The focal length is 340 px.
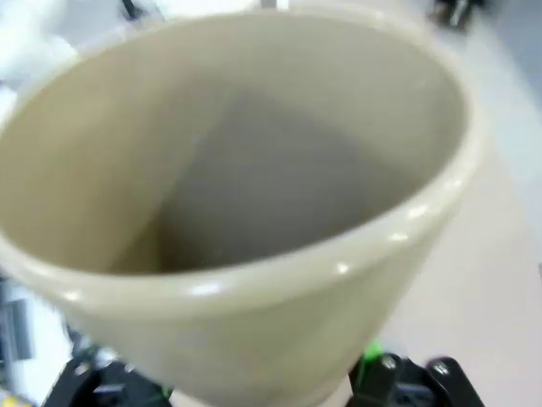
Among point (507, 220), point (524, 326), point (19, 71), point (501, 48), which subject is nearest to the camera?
point (524, 326)

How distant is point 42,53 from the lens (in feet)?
1.69

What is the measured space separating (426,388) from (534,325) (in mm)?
463

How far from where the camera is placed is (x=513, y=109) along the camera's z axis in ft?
4.54

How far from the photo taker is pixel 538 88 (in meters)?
1.40

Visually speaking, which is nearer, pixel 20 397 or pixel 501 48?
pixel 20 397

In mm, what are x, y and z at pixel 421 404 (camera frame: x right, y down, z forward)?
(44, 58, 81)

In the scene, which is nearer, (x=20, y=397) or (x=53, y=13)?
(x=53, y=13)

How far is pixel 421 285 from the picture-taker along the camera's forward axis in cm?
42.3

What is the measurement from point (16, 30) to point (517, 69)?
2136 millimetres

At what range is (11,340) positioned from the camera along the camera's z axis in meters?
0.62

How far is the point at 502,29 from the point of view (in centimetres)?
157.4

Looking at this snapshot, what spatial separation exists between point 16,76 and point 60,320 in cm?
51.7

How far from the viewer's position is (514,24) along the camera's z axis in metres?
1.58

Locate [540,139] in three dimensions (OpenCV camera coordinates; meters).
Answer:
(1.328, -0.320, 1.308)

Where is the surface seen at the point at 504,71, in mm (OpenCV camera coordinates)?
(1264, -715, 1468)

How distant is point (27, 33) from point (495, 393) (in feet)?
3.14

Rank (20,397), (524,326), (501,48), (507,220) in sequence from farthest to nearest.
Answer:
(501,48) > (20,397) > (507,220) > (524,326)

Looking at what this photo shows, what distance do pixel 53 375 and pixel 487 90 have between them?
203.1 centimetres

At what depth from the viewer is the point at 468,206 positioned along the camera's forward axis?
44.9cm

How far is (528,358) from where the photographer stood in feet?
1.17
